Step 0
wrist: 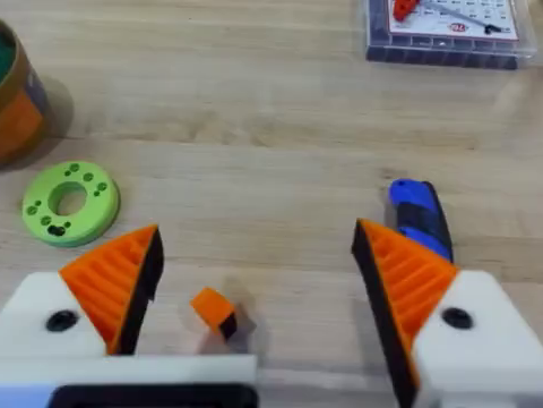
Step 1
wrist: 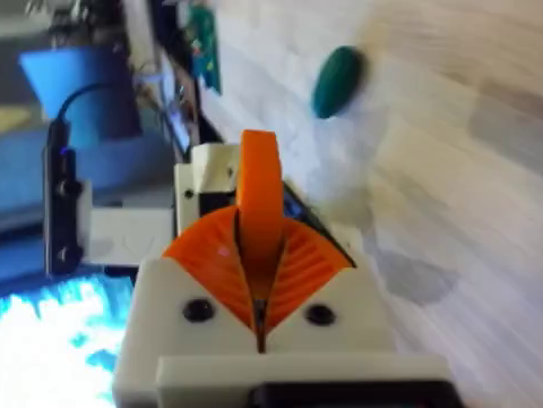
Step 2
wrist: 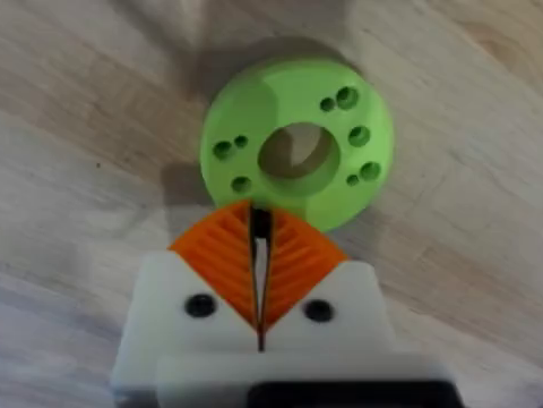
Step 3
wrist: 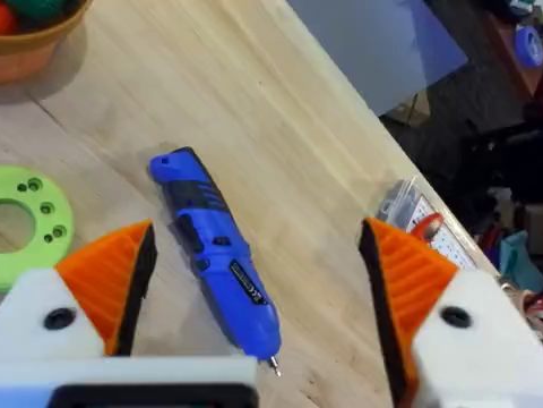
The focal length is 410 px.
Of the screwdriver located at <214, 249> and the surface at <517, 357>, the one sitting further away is the screwdriver located at <214, 249>.
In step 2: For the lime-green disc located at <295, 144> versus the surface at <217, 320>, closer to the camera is the surface at <217, 320>.
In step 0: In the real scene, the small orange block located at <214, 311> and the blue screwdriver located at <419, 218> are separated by 206 millimetres, point to point.
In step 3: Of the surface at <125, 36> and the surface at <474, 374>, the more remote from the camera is the surface at <125, 36>.
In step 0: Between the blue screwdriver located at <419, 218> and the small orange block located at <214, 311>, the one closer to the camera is the small orange block.
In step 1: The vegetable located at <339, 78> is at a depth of 384 millimetres.
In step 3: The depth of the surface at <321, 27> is 1289 millimetres.
